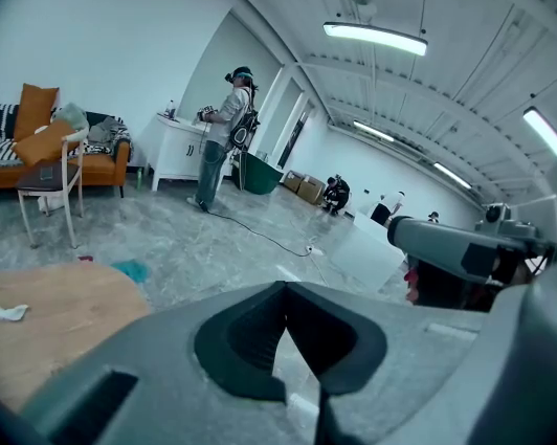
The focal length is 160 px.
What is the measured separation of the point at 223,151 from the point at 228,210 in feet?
2.533

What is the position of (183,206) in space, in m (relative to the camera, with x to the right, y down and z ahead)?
(-1.023, -0.149, 1.566)

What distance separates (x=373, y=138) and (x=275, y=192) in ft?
12.069

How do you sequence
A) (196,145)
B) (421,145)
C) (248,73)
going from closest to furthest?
(248,73), (196,145), (421,145)

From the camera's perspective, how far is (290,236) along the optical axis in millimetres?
2135

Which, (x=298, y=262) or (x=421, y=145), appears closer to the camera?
(x=298, y=262)

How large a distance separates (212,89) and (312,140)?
3.812 meters

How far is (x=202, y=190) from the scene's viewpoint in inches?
62.17

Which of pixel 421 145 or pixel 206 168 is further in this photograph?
pixel 421 145

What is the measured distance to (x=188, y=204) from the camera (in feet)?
5.430

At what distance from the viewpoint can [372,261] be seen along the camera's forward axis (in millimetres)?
1731

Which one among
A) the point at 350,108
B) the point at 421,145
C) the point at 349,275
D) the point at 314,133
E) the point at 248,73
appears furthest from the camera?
the point at 314,133

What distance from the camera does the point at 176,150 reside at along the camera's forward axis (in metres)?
1.453

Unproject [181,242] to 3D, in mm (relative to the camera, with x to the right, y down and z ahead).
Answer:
(-775, 175, 1174)

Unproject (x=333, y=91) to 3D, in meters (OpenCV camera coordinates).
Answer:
(1.388, -3.272, 3.055)

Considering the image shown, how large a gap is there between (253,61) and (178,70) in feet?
4.322

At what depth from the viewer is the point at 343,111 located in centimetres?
347.1

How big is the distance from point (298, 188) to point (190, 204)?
3290 millimetres

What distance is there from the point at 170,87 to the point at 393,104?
3859 mm

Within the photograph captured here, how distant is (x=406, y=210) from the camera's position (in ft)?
13.751

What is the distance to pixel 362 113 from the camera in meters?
3.198

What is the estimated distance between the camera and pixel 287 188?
462.6 centimetres

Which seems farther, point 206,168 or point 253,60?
point 253,60
